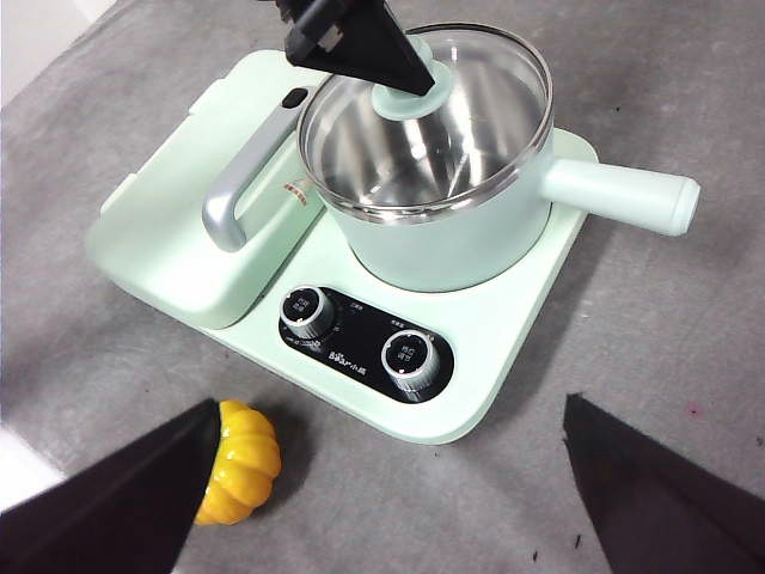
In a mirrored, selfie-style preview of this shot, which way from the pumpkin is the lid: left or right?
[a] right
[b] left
b
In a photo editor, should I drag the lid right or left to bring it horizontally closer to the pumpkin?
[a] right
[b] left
b
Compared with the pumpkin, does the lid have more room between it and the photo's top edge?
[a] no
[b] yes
a
